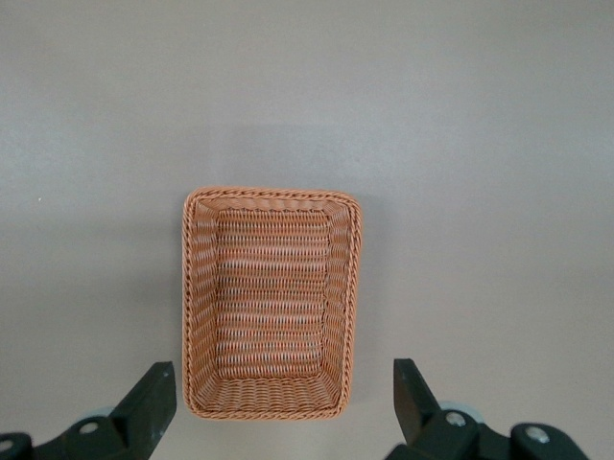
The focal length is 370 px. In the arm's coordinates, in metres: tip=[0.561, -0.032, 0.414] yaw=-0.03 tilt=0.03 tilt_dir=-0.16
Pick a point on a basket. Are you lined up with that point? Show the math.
Basket: pixel (271, 254)
Spot straight below the gripper: (291, 238)
Gap right in the image ≈ -0.030 m
Gap up in the image ≈ -0.024 m
Image right, in the arm's axes = (cos(yaw), sin(yaw)) = (cos(-0.03), sin(-0.03)) = (1.000, -0.030)
Image up, in the arm's axes = (-sin(yaw), cos(yaw)) = (0.030, 1.000)
Move = gap right × image right + gap up × image up = -0.030 × (1.000, -0.030) + (-0.024) × (0.030, 1.000) = (-0.031, -0.023) m
Goal = tip + move = (0.561, -0.032) + (-0.031, -0.023) = (0.530, -0.055) m
Length of the move = √((-0.031)² + (-0.023)²) = 0.039 m
Lined up (within 0.02 m)? 0.039 ≥ 0.02, so no
